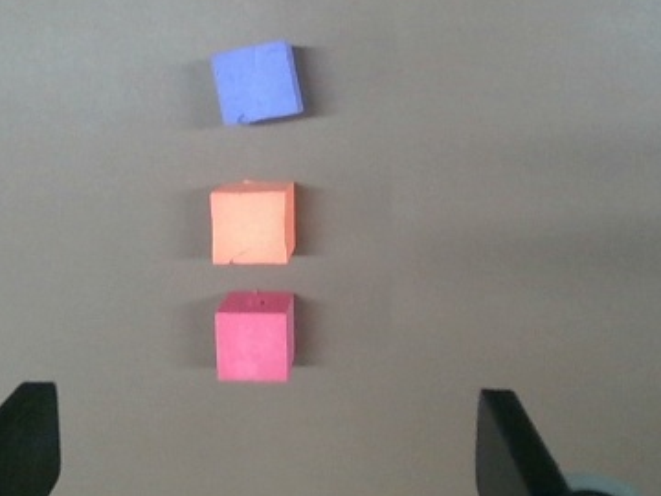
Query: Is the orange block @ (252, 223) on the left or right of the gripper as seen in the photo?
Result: The answer is left.
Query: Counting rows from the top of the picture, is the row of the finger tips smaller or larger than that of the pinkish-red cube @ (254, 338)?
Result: The row number is larger for the finger tips.
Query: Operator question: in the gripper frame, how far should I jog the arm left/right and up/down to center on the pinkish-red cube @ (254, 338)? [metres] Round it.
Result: You'd move 0.04 m to the left and 0.12 m down.
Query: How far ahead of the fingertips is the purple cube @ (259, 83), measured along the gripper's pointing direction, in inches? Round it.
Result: Approximately 16 in.
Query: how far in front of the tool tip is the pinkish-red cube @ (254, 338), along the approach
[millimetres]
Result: 422 mm.
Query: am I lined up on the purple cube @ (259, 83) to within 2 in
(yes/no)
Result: No.
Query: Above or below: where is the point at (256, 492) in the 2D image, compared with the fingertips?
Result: The point at (256, 492) appears below the fingertips in the 2D image.
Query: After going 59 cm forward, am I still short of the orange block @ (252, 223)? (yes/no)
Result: No.
